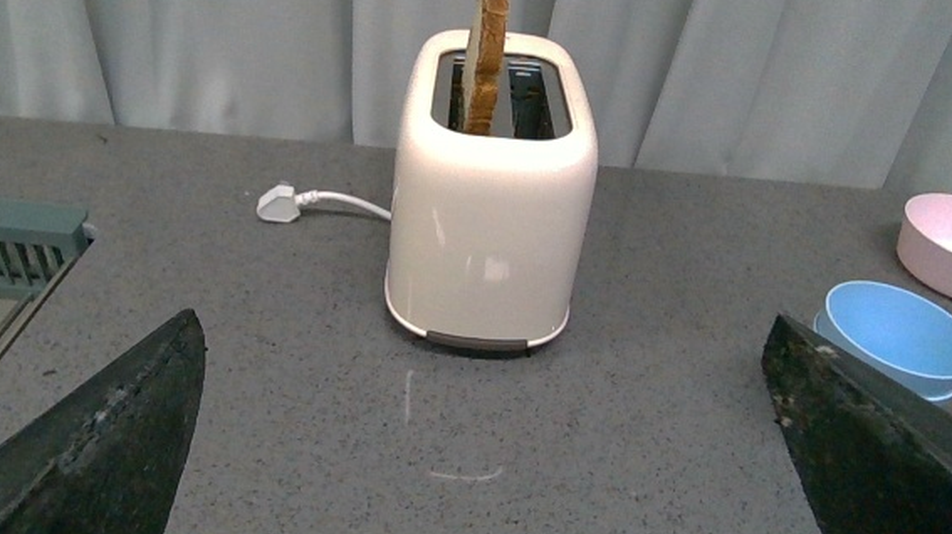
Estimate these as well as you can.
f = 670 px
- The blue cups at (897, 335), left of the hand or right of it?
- Should be right.
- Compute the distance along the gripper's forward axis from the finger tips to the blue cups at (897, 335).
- Around 0.254 meters to go.
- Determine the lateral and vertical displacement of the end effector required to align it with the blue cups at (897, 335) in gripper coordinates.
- Go 0.301 meters to the right and 0.213 meters down.
